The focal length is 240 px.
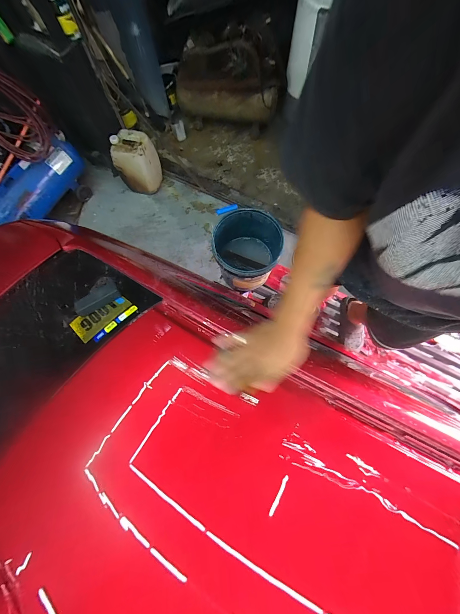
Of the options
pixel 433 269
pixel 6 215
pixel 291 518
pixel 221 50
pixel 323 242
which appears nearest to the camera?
pixel 433 269

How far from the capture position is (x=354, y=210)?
0.328 metres

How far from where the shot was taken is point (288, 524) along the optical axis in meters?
1.033

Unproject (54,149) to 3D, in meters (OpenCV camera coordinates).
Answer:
(-1.527, -1.367, 2.085)

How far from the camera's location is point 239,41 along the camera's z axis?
175.5 cm

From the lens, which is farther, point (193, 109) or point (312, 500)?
point (193, 109)

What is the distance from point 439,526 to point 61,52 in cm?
351.6

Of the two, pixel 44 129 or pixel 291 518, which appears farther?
pixel 44 129

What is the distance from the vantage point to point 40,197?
2164mm

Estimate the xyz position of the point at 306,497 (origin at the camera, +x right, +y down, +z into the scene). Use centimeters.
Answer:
(36.2, 90.3, 113.7)

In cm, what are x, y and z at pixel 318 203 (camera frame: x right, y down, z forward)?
(12.0, -13.8, 32.2)

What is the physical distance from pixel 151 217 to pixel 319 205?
2265mm

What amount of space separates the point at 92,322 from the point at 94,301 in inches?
2.08

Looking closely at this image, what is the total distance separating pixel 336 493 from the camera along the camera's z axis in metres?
1.125

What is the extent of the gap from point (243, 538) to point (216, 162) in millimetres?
2879

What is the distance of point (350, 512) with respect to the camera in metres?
1.075

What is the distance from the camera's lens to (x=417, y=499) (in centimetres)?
88.9

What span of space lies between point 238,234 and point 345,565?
4.804 ft

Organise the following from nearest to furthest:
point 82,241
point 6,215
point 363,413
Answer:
point 363,413, point 82,241, point 6,215

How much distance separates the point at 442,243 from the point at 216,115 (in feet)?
8.548

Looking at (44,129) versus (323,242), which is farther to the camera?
(44,129)

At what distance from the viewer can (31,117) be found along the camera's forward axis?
189.0 cm

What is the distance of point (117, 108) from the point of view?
213.2 cm
